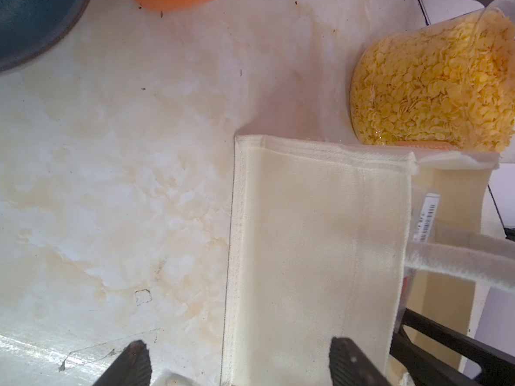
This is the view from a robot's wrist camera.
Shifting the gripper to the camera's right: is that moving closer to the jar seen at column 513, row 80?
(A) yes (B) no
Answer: (A)
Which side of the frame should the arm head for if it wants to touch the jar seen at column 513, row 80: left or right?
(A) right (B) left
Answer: (A)
